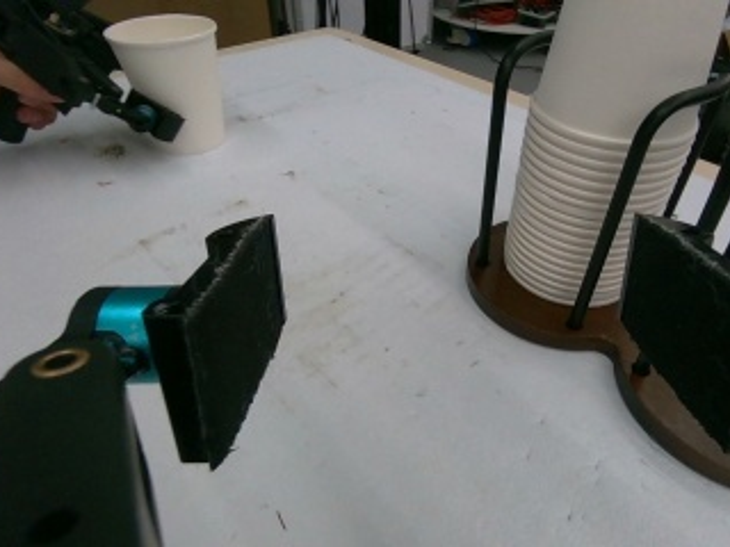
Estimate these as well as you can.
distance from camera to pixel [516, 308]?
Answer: Depth: 253 millimeters.
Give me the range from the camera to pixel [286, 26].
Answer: 1981 millimeters or so.
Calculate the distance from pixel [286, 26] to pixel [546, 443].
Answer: 2097 millimeters or so.
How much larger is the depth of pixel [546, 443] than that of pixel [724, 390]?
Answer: 131 millimeters behind.
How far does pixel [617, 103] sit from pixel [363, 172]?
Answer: approx 225 millimeters
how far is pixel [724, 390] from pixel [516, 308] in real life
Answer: Approximately 179 millimeters.
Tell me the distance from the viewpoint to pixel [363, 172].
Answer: The depth is 389 millimeters.
